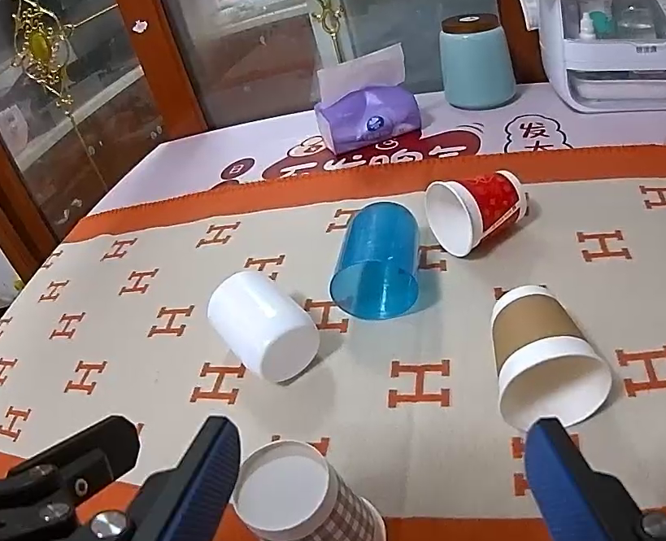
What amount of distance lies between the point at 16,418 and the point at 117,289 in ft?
0.679

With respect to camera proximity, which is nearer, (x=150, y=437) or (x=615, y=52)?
(x=150, y=437)

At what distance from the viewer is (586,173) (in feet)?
1.664

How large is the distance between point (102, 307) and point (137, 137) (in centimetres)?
93.9

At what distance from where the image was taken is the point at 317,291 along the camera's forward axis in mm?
476

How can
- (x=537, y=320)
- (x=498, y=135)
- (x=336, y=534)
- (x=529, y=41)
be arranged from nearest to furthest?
(x=336, y=534) < (x=537, y=320) < (x=498, y=135) < (x=529, y=41)

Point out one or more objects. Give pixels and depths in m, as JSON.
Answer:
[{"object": "red cup", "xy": [489, 205], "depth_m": 0.426}]

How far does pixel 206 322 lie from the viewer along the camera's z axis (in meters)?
0.483

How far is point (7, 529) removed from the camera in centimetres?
8.7

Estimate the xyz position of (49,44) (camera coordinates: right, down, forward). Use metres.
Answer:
(-0.674, -0.528, 0.941)

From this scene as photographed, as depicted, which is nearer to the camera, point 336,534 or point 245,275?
point 336,534

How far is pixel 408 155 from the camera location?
645 mm

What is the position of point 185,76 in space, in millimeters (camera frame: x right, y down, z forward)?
(-297, -384, 906)

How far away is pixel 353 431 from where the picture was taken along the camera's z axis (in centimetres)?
34.2

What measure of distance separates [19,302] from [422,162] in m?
0.621

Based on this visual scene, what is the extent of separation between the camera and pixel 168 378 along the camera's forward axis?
436mm

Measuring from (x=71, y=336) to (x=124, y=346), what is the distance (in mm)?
105

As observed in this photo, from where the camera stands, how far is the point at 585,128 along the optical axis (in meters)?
0.593
